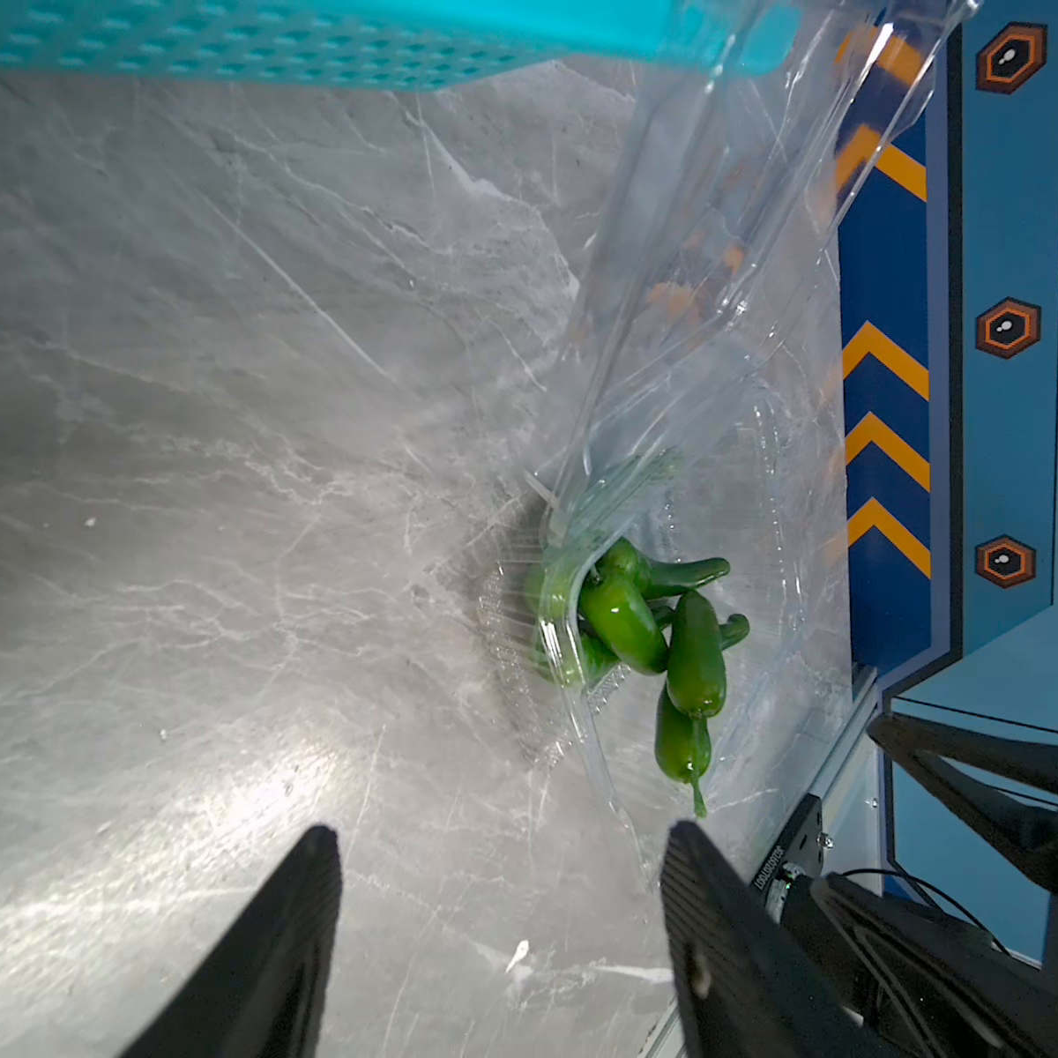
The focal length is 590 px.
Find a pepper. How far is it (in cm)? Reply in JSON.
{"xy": [698, 663], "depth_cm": 24.7}
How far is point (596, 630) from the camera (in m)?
0.246
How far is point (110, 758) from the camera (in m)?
0.140
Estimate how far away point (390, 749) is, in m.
0.197
